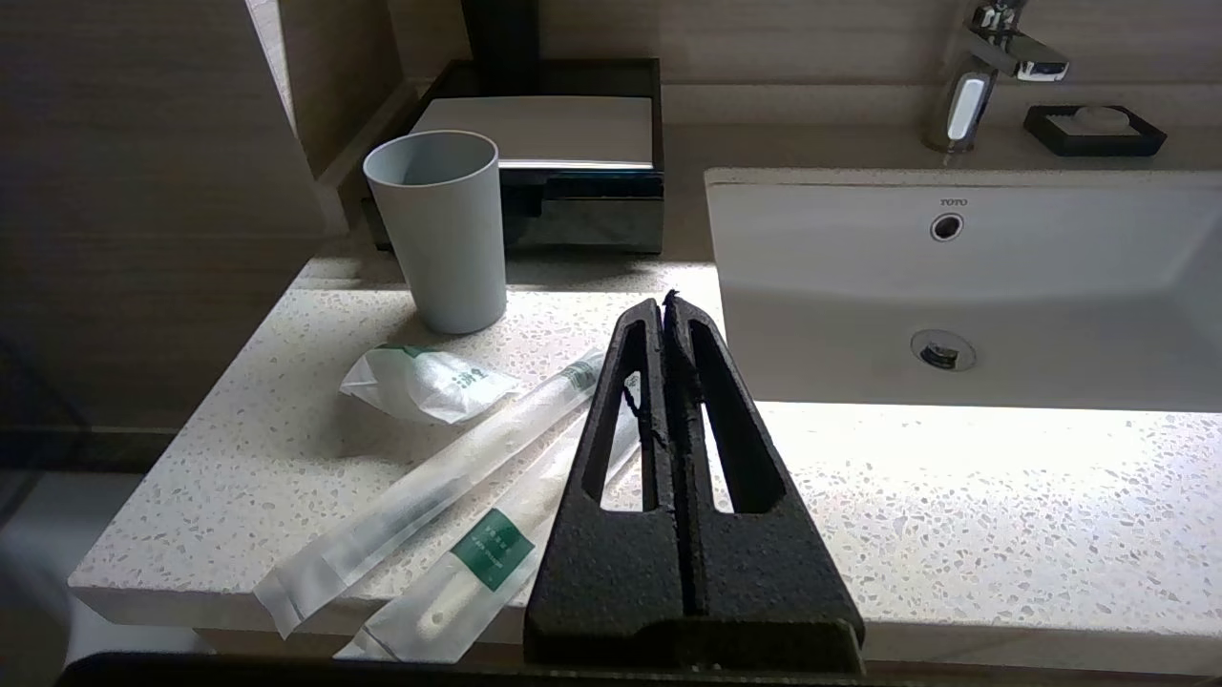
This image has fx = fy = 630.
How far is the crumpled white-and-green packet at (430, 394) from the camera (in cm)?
34.1
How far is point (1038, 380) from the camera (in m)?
0.530
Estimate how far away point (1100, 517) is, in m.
0.298
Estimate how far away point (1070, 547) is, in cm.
28.7
